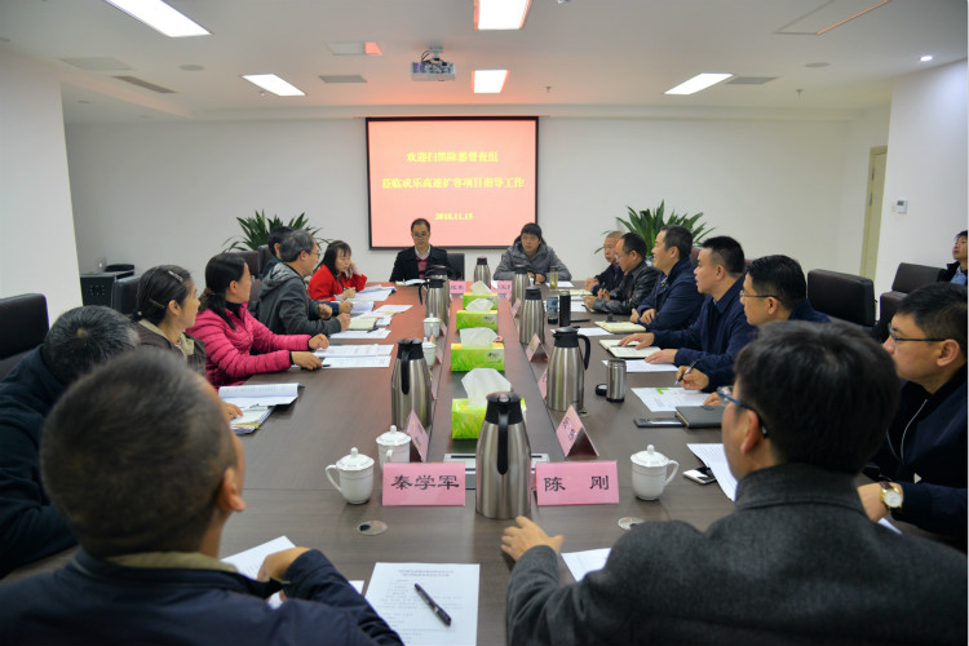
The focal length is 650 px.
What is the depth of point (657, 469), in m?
1.55
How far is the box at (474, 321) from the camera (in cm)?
375.1
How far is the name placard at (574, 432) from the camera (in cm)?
193.3
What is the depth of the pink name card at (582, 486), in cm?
159.5
